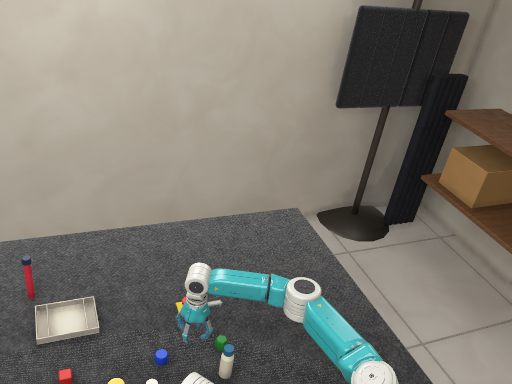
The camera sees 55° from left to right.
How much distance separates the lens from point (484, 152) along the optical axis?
2974 millimetres

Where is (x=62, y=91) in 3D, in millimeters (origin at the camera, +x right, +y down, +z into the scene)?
(-975, -506, 2472)

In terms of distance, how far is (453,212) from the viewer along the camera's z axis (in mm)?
3677

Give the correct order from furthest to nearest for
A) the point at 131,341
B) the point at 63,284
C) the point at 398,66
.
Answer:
the point at 398,66 → the point at 63,284 → the point at 131,341

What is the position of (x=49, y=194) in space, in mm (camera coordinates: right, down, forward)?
(-1159, 14, 2754)

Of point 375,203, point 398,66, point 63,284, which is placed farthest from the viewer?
point 375,203

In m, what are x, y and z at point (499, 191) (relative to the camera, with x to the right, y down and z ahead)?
(1.433, -0.003, 2.887)

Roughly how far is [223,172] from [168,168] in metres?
0.36

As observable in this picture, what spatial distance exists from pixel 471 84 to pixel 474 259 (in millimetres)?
1225

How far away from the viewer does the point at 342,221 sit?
11.678 ft

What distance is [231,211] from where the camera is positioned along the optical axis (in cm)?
332.5

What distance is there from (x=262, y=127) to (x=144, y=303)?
64.56 inches

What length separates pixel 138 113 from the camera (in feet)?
8.82

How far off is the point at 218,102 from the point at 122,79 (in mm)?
560

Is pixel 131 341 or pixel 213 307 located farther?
pixel 213 307

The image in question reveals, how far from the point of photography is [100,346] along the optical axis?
4.900 feet

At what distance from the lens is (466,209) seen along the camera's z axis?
2.87 metres

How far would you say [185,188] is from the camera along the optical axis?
307.9cm

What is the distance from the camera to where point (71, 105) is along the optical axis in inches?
99.52

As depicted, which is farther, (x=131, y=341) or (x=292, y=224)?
(x=292, y=224)

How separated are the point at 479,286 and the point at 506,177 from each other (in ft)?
2.60

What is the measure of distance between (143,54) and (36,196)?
1.00 metres
